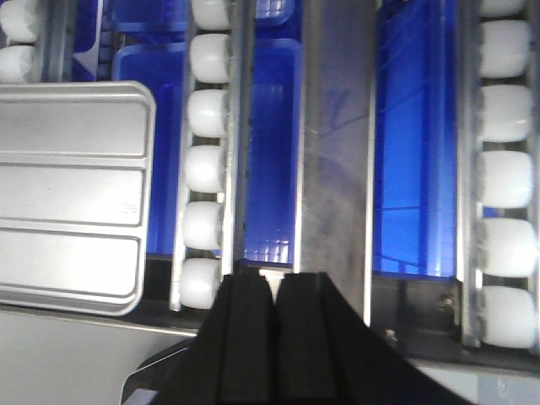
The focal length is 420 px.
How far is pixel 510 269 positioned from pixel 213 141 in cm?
18.0

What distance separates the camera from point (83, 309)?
240mm

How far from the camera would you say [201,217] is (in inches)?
9.69

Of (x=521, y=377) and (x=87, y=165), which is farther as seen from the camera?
(x=87, y=165)

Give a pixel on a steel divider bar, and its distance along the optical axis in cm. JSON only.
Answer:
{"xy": [333, 152], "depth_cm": 22.0}

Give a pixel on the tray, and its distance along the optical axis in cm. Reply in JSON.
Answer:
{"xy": [72, 194], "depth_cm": 25.4}

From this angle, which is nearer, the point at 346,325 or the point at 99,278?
the point at 346,325

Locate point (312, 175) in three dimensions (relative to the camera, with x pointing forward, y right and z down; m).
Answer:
(0.220, 0.022, -0.007)

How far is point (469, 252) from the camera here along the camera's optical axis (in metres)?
0.228

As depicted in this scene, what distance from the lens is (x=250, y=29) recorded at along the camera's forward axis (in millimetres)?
261

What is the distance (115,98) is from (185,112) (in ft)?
0.136

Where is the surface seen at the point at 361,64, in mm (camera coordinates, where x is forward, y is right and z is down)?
(225, 49, -67)

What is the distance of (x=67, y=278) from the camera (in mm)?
247

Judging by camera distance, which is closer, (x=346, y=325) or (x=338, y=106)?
(x=346, y=325)

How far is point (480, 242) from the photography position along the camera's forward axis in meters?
0.228

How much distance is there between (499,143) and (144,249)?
20.9cm

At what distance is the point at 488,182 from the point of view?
0.738ft

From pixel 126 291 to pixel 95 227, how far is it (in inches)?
1.69

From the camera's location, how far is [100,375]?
1.001 metres
